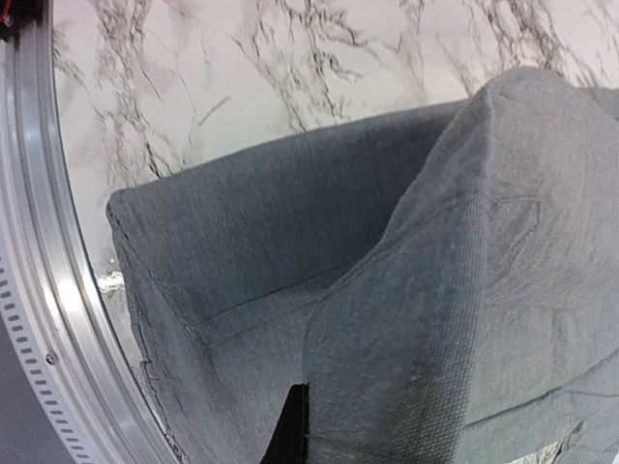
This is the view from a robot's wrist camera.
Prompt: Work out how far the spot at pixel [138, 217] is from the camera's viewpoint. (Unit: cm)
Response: approx. 19.8 centimeters

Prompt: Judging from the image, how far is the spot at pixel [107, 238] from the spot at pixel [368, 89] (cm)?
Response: approx. 20.5 centimeters

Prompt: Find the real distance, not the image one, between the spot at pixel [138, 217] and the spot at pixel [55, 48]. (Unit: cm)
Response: approx. 17.2 centimeters

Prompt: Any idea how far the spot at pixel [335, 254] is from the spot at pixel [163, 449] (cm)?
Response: approx. 21.9 centimeters

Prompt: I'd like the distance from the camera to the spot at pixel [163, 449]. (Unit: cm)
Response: approx. 22.2 centimeters

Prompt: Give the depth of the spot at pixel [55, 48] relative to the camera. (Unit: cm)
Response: approx. 19.4 centimeters

